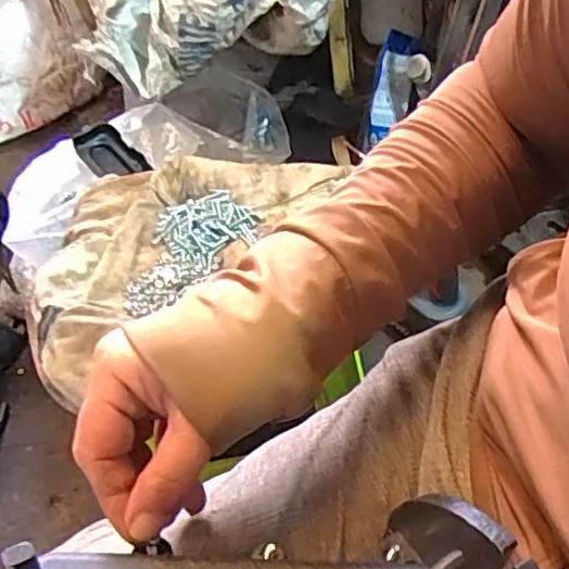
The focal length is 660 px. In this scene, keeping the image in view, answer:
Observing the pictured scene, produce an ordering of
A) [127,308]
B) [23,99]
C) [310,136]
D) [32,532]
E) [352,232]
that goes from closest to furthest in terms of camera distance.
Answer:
[352,232] < [127,308] < [32,532] < [310,136] < [23,99]

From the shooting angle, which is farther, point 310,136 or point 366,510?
point 310,136

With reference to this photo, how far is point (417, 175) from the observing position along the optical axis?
331mm

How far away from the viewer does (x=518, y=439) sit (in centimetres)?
26.7

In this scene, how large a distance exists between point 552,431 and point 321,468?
0.411 ft

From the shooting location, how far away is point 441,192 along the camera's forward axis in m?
0.33

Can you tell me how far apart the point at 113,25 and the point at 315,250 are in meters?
0.64

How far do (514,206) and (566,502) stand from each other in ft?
0.62

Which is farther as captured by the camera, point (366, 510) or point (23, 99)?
point (23, 99)

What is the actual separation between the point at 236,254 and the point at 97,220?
0.458 ft

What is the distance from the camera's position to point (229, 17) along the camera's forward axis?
815 mm

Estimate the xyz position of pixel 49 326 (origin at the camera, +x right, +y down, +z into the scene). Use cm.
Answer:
(-18.1, 3.8, 58.2)

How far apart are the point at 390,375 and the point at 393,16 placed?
70.9 centimetres

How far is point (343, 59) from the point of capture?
3.167 ft

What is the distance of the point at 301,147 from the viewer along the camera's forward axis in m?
0.98

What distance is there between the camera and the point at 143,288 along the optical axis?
24.78 inches

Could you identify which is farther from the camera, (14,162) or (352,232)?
(14,162)

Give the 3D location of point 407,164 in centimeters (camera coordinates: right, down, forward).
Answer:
(6.3, -5.9, 33.4)

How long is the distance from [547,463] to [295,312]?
121 mm

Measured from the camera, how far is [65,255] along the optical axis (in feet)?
2.10

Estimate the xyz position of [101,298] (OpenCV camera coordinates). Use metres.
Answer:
(-0.151, 0.016, 0.623)

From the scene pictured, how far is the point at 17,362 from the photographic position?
0.92 meters

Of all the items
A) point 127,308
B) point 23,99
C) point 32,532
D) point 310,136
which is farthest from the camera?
point 23,99
